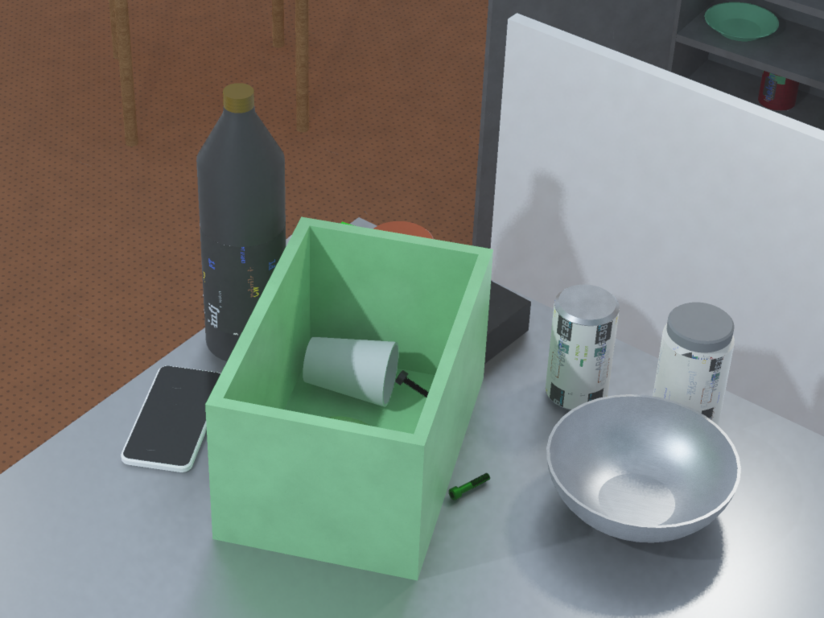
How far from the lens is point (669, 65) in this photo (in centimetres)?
346.1

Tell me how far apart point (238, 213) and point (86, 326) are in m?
1.675

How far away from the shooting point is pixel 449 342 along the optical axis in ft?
5.357

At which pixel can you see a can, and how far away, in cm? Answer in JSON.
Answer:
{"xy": [581, 345], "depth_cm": 176.0}

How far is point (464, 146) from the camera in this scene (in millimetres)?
3885

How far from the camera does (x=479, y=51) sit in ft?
13.843

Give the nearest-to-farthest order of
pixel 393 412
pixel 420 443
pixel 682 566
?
pixel 420 443 < pixel 682 566 < pixel 393 412

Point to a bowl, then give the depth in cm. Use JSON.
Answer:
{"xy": [642, 467], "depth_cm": 174.8}

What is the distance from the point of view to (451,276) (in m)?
1.768

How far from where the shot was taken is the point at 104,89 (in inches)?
158.41

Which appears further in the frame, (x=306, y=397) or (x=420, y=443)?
(x=306, y=397)

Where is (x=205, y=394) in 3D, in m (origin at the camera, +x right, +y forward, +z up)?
(-0.213, 1.808, -0.089)

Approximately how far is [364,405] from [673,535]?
365 mm

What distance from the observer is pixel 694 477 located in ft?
5.664

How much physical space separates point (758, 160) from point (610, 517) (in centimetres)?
58.0

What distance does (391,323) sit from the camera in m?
1.824

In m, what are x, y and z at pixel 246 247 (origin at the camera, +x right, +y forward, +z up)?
(-0.167, 1.766, 0.062)

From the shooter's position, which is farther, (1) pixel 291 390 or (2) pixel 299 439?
(1) pixel 291 390

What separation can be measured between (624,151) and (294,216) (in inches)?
60.89
